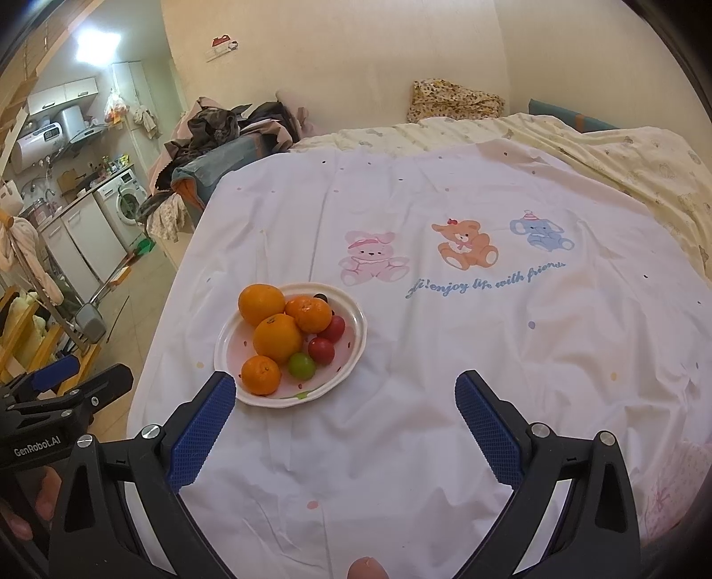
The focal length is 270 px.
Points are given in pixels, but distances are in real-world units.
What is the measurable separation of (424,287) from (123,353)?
5.172ft

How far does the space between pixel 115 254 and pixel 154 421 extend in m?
2.629

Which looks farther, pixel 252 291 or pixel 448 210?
pixel 448 210

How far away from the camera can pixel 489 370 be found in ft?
0.842

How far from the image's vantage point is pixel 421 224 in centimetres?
48.3

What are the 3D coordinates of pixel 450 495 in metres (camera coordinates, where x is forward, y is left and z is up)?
(0.166, -0.084, -0.160)

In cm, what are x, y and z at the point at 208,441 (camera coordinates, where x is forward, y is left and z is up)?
(7.7, 4.8, -5.1)

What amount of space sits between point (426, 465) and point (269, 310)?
254 mm

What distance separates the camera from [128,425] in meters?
0.276

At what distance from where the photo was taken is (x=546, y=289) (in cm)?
30.6

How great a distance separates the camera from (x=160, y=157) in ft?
2.268

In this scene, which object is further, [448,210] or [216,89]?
[216,89]

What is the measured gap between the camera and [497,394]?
0.766ft

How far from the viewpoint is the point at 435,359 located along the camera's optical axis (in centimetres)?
28.5

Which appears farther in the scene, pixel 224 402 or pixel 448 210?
pixel 448 210

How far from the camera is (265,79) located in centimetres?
121.0

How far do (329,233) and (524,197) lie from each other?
1.474 feet
